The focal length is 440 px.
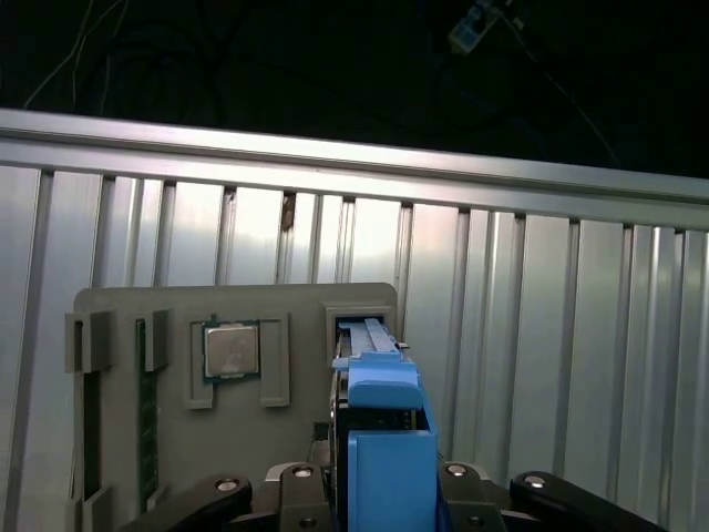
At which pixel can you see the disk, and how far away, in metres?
(384,390), 0.110 metres

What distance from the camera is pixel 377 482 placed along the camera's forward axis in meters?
0.10

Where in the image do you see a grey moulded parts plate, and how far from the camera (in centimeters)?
(223,454), 27.8 centimeters

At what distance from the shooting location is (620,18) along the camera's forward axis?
3.933 feet

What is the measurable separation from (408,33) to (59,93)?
914 millimetres

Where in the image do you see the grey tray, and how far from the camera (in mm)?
[123, 305], 277 mm

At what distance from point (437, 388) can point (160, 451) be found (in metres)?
0.18

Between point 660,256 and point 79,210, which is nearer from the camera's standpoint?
point 79,210

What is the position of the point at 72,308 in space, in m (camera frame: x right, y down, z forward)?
(-0.185, 0.024, 0.285)

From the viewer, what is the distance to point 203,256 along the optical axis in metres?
0.29

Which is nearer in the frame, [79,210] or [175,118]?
[79,210]

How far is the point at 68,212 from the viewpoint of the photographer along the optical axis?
286mm

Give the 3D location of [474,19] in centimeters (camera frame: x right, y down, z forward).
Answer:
(32.1, -67.6, 116.1)

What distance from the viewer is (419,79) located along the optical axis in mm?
1153

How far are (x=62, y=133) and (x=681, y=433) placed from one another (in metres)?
0.47

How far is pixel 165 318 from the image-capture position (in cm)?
27.2

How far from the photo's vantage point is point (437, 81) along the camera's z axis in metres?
1.16

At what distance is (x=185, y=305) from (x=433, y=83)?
3.509ft

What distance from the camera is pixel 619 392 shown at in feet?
1.01

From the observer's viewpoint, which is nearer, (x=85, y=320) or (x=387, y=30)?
(x=85, y=320)
